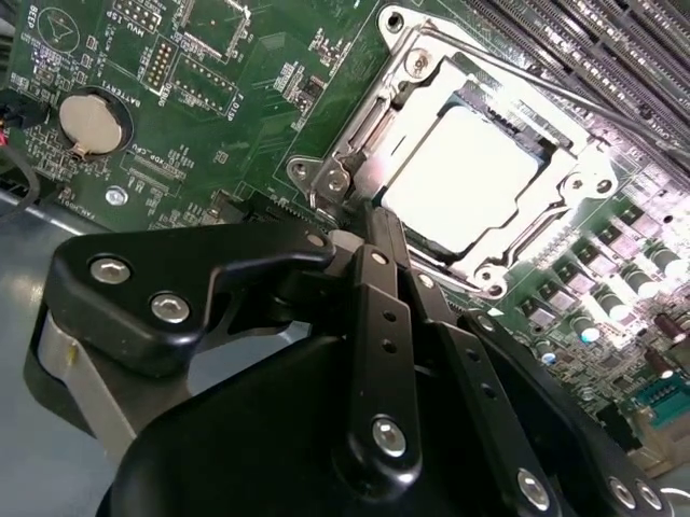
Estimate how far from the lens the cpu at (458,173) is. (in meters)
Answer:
Roughly 0.143 meters
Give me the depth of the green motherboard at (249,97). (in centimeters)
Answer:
Roughly 13.9 centimeters
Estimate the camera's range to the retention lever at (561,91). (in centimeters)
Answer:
Roughly 13.5 centimeters
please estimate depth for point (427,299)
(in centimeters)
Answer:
Roughly 11.2 centimeters
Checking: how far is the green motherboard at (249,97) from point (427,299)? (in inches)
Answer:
Roughly 3.4 inches
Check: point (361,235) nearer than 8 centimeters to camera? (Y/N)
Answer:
N
